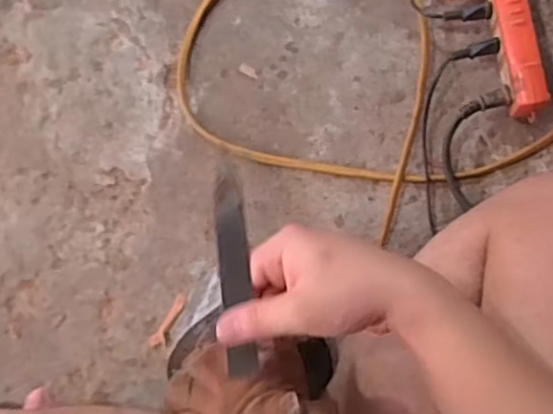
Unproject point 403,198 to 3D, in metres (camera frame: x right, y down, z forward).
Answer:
(0.133, -0.009, 0.651)

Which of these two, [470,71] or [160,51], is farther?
[160,51]

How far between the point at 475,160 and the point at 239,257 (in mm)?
314

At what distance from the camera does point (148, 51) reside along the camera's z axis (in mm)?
727

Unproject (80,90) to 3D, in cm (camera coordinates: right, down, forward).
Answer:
(-20.8, -13.3, 74.3)

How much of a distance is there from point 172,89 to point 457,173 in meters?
0.322

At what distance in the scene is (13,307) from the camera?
0.735 metres

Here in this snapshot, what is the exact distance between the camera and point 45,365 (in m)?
0.722

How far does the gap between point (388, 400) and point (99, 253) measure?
14.04 inches

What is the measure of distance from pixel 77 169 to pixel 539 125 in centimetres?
49.3

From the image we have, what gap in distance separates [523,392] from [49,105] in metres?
0.585

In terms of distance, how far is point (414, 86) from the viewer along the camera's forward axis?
0.650m

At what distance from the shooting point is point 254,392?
43.1 centimetres

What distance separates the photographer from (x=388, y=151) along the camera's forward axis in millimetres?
653

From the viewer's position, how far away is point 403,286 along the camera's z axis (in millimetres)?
385

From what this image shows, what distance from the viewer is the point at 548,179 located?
0.476 meters

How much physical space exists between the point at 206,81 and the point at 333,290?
1.257ft

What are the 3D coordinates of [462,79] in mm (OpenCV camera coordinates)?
(199, -136, 645)

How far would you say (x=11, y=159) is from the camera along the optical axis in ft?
2.460
